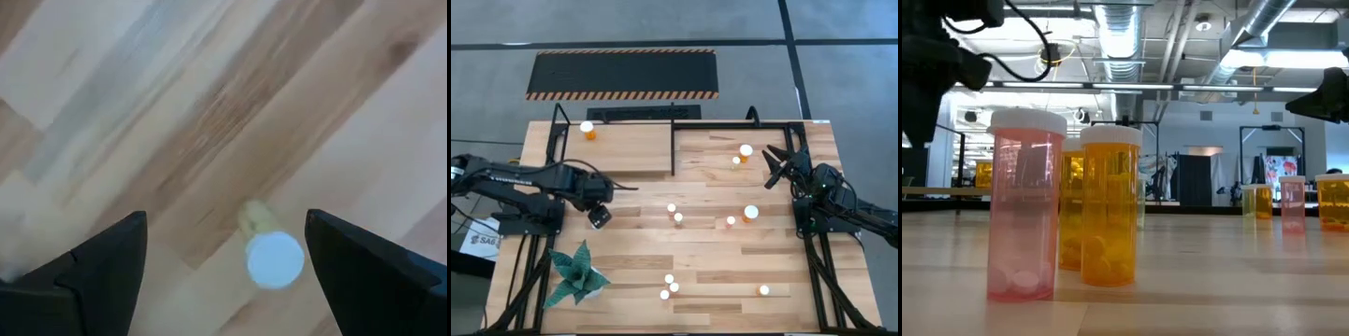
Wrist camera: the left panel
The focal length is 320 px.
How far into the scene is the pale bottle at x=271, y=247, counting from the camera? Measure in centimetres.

Somewhere near 15.0 cm.

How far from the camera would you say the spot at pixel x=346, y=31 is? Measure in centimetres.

Roughly 19.0 cm from the viewpoint.

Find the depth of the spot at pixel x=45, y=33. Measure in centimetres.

That's 16.7 cm.

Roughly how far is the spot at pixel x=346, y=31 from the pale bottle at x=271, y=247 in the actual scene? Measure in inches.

About 5.2 in.

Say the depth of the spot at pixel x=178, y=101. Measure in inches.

Looks like 7.4 in.

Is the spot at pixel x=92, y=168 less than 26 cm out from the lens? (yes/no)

yes

